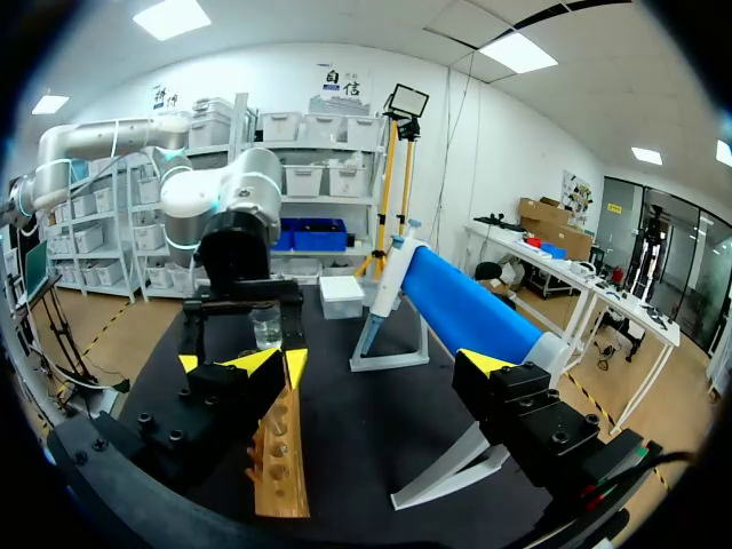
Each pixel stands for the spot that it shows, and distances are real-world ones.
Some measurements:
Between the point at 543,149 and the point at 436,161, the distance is 2.02 m.
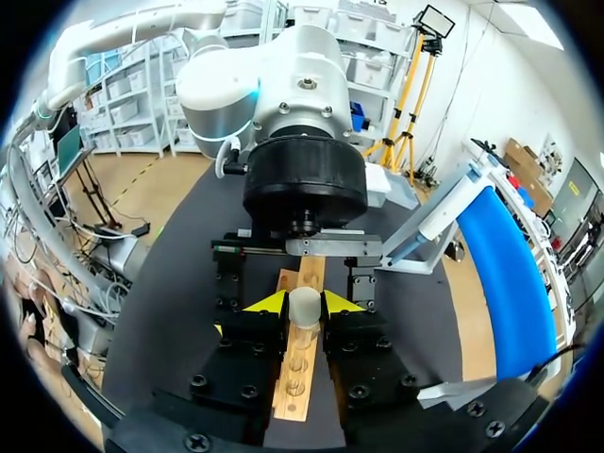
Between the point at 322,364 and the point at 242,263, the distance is 0.23 m.
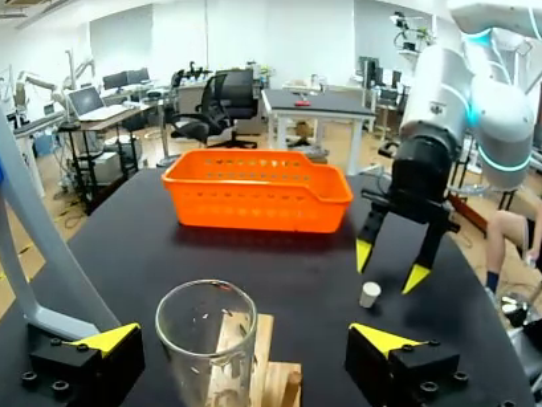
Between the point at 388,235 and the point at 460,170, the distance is 3.32 m.
